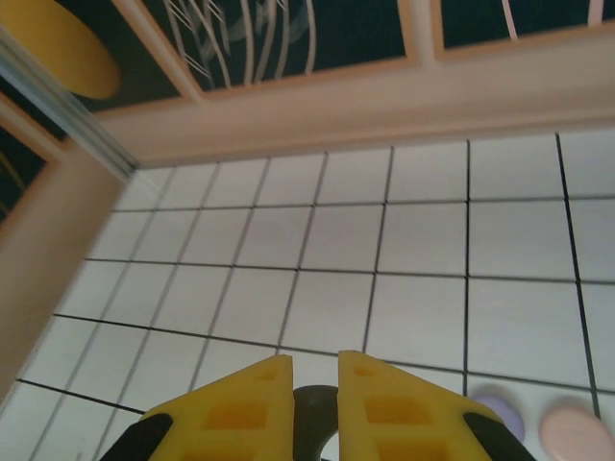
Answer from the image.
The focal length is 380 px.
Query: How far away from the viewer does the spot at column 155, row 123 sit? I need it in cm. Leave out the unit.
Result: 67.4
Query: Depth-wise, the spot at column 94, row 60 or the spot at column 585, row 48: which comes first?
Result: spot at column 585, row 48
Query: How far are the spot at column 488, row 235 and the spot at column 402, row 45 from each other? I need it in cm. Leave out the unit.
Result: 24.4
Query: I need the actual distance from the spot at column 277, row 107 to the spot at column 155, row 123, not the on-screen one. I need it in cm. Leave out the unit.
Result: 24.7
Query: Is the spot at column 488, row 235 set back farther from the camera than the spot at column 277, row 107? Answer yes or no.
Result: no
